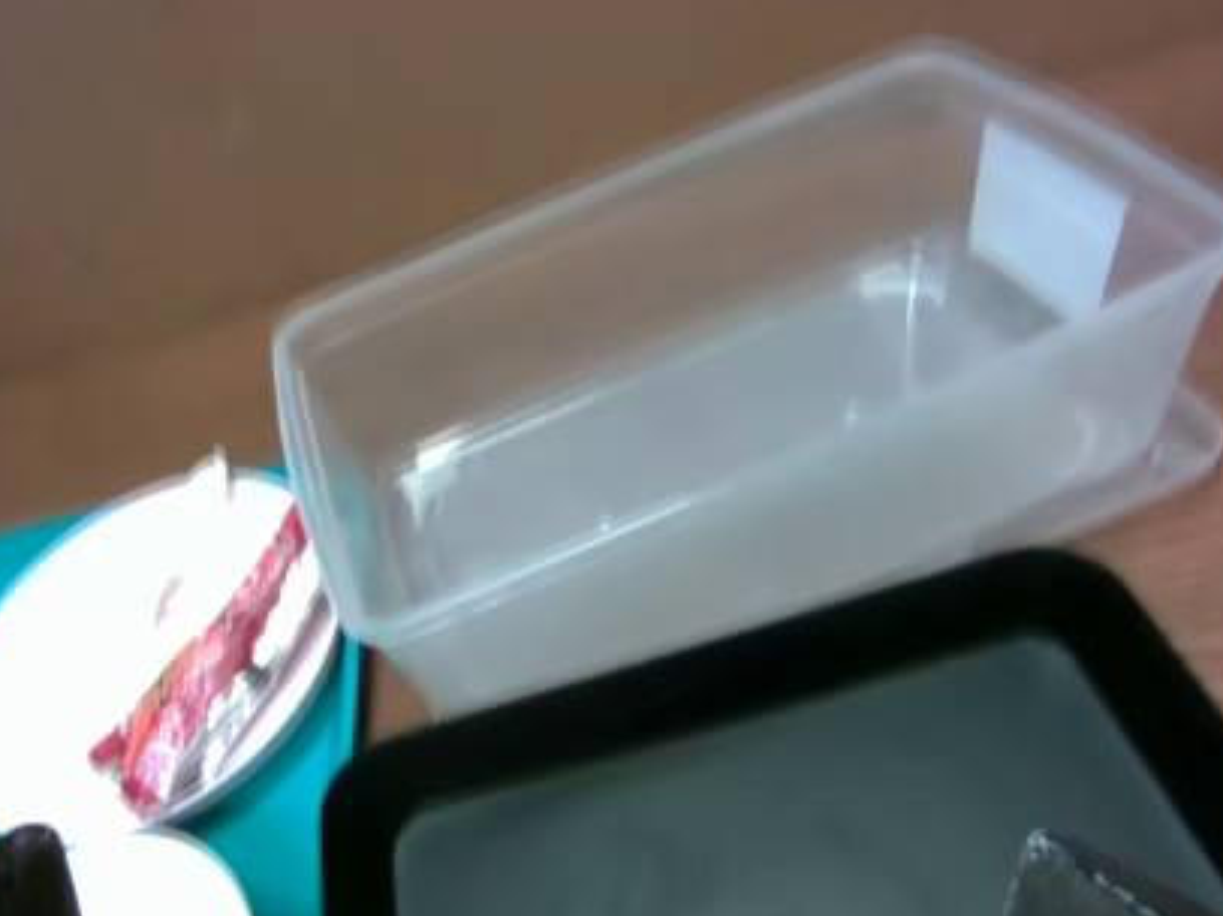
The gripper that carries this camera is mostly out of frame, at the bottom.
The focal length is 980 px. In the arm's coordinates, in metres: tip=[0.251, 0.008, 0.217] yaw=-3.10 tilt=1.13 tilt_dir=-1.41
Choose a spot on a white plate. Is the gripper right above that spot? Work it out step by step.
White plate: at (67, 652)
Where the gripper would land: below the image
Gap right in the image ≈ -0.286 m
Gap up in the image ≈ 0.205 m
Image right, in the arm's axes = (cos(yaw), sin(yaw)) = (cos(-3.10), sin(-3.10)) = (-0.999, -0.042)
Image up, in the arm's axes = (-sin(yaw), cos(yaw)) = (0.042, -0.999)
Move = gap right · image right + gap up · image up = -0.286 · (-0.999, -0.042) + 0.205 · (0.042, -0.999) = (0.294, -0.193) m
Goal = tip + move = (0.251, 0.008) + (0.294, -0.193) = (0.545, -0.185) m
Distance to move = √(0.294² + (-0.193)²) = 0.352 m
Lined up (within 0.02 m)? 0.352 ≥ 0.02, so no
